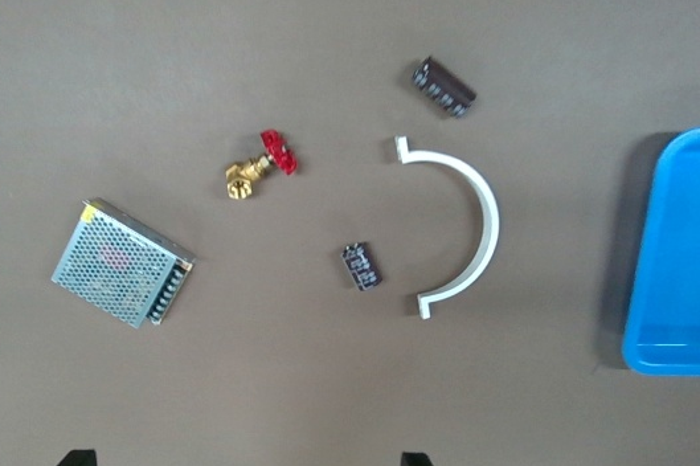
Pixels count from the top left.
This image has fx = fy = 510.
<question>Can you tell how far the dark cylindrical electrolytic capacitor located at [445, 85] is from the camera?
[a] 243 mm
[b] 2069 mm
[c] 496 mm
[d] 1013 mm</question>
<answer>c</answer>
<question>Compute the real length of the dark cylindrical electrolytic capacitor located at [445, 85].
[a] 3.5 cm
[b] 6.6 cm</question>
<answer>b</answer>
